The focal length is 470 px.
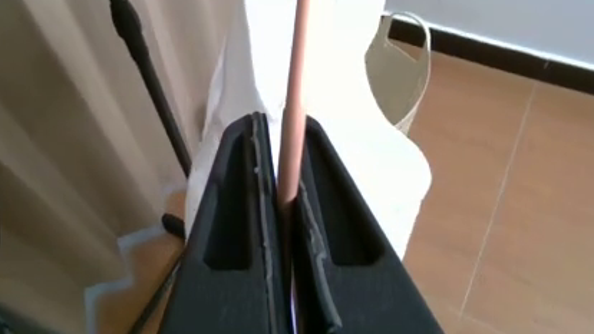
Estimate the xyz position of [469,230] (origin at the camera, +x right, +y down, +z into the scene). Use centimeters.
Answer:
(45.2, 16.5, 131.4)

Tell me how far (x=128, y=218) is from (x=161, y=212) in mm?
112

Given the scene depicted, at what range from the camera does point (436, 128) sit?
59.01 inches

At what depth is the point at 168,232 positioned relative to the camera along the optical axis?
1345 millimetres

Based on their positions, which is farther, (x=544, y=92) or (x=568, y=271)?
(x=544, y=92)

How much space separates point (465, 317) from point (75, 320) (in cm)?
94.2

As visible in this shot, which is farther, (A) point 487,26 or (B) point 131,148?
(A) point 487,26

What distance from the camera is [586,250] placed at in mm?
1273

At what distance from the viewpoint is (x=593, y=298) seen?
1.208 m

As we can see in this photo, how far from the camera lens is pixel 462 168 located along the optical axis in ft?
4.651

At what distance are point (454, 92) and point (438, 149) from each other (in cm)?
23.7

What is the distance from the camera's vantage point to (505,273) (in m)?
1.247

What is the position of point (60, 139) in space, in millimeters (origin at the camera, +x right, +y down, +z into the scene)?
(-477, -55, 901)

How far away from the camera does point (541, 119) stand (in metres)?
1.494

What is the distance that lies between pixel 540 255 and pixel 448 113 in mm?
487

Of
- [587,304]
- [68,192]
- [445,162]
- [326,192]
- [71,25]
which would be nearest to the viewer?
[326,192]

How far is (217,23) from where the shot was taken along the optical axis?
3.837 ft

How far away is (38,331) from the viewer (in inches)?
38.23

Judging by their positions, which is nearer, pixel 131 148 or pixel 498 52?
pixel 131 148

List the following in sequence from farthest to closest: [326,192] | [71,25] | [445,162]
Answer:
[445,162] → [71,25] → [326,192]

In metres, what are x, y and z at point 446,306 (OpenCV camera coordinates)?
(0.360, 0.337, 1.209)

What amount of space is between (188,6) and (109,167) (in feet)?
1.358

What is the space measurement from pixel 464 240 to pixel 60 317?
101.7cm
